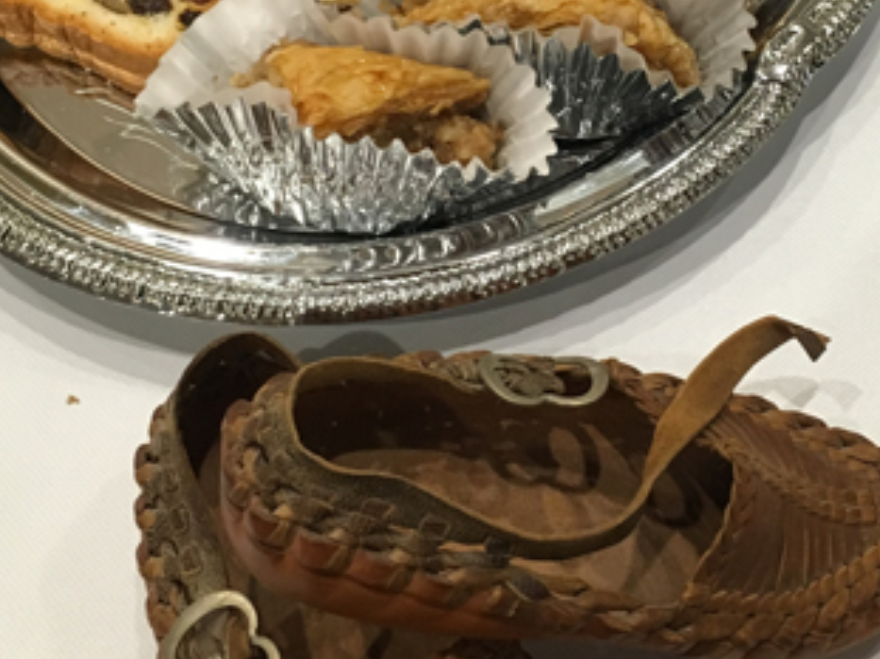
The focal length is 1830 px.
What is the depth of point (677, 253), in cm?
41.8
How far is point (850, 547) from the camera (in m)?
0.353
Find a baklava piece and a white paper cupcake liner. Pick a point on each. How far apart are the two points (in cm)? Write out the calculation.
Baklava piece: pixel (561, 9), depth ≈ 38.7 cm
White paper cupcake liner: pixel (332, 165), depth ≈ 38.3 cm
Difference in the image plane ≈ 5.8 cm
Depth difference = 38.7 - 38.3 = 0.4 cm
Straight-line distance = √(difference in the image plane² + depth difference²) = √(5.8² + 0.4²) = 5.8 cm
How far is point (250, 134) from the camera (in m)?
0.387
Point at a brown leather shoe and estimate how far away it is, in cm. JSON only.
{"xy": [578, 502], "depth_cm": 35.6}
